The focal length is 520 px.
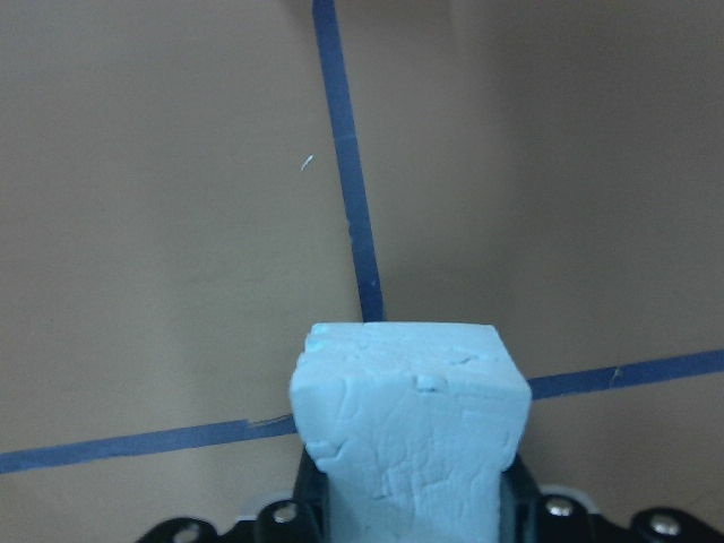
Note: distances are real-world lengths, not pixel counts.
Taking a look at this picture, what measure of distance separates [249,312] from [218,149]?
72 mm

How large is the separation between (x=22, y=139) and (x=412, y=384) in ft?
0.684

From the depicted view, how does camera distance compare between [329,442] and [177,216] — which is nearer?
[329,442]

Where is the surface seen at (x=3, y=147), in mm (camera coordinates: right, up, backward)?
(-159, 56, -231)

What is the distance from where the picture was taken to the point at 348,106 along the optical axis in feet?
0.729

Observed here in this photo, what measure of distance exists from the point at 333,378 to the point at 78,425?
17.0 centimetres

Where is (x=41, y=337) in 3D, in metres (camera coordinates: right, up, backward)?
(-0.148, -0.029, -0.239)

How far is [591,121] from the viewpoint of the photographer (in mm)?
218

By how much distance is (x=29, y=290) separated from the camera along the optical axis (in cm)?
23.7

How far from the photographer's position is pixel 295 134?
0.224m

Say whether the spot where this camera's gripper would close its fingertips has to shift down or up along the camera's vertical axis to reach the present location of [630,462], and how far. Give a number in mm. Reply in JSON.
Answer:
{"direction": "down", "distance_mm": 26}

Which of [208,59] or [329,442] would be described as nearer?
[329,442]

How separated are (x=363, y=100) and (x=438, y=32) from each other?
1.62 inches

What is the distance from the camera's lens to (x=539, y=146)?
220 mm

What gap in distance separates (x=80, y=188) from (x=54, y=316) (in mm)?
59

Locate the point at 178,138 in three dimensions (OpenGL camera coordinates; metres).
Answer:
(-0.081, 0.058, -0.227)

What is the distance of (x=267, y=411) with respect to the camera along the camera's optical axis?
237 mm

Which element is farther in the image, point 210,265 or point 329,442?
point 210,265

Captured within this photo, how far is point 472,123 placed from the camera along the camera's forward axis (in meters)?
0.221

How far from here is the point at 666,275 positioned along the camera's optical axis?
0.731ft

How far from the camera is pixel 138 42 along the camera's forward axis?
22.3 centimetres

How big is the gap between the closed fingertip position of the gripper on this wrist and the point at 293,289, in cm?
9.8

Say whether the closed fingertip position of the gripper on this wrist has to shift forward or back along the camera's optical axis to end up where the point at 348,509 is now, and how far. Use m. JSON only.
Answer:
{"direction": "back", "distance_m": 0.025}

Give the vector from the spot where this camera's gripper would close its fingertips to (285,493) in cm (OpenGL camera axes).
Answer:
(-4.9, -4.4, -8.1)
